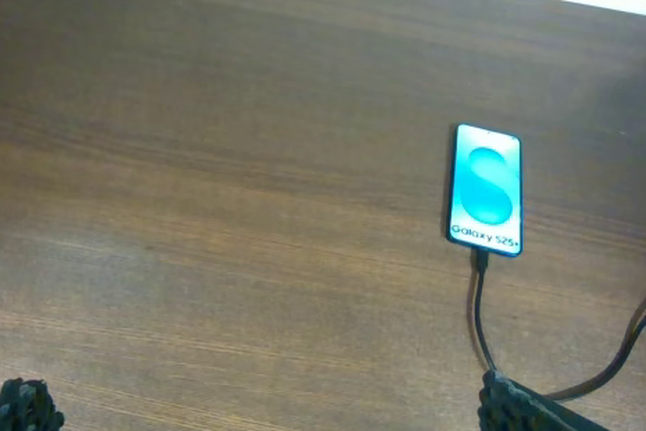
Judging by the image, how wide do you think the phone is? I need it in cm.
Answer:
7.7 centimeters
How far off is the phone from whoever took this picture? I need it in cm.
Answer:
45.7 centimeters
